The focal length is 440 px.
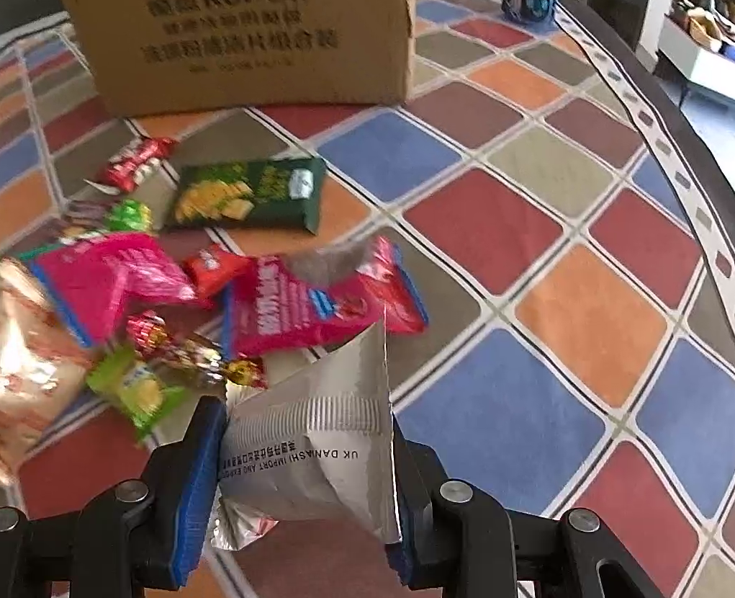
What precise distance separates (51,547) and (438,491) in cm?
7.3

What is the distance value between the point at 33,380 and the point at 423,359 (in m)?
0.17

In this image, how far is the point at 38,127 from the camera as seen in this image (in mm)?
299

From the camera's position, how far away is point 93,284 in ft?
0.53

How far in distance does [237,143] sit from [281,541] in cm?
22.9

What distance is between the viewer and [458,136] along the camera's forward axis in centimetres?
26.6

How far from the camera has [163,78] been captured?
25.7cm

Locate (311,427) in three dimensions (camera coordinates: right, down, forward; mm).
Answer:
(-10, 25, 83)

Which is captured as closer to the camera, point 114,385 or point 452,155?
point 114,385

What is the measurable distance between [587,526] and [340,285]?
13.4cm

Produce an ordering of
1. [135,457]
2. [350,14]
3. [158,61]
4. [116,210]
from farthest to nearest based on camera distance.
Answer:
[158,61]
[350,14]
[116,210]
[135,457]

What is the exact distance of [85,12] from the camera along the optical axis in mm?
203

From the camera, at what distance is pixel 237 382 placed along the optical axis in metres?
0.16

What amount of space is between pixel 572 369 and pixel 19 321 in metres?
0.24

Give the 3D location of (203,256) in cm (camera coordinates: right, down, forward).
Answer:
(-7.4, -1.9, 19.1)

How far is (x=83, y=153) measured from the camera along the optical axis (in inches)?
10.56

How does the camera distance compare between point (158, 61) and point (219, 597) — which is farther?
point (158, 61)

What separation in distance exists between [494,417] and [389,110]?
210 millimetres

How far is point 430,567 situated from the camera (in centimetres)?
6.5

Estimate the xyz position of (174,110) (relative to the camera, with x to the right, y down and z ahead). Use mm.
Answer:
(-137, -139, 282)

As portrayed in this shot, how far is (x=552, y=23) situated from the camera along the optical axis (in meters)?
0.40

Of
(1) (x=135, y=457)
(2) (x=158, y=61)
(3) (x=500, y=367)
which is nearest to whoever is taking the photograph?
(1) (x=135, y=457)
